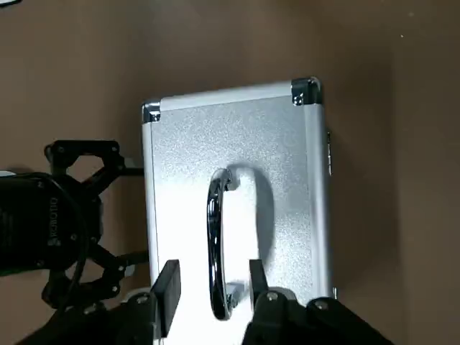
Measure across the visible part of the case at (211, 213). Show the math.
Real size ~ 14.9 cm
Edges: (148, 217), (327, 207)
Apparent size = sqrt((327 - 148)**2 + (217 - 207)**2) = 179 px
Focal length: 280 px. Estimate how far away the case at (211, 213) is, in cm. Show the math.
Distance from the camera = focal length * real size / apparent size = 280 * 14.9 / 179 = 23.3 cm
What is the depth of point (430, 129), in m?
0.32
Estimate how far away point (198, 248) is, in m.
0.23
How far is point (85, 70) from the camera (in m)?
0.46
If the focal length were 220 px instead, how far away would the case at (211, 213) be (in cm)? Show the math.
Distance from the camera = focal length * real size / apparent size = 220 * 14.9 / 179 = 18.3 cm
